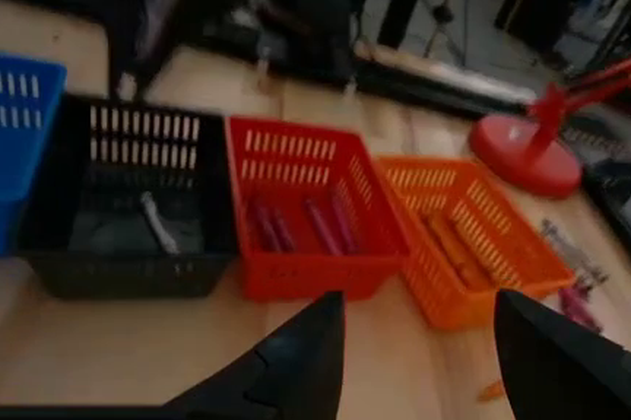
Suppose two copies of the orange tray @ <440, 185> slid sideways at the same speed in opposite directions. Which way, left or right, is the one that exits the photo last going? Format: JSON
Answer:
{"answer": "left"}
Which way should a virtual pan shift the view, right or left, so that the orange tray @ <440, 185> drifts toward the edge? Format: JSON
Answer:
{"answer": "left"}
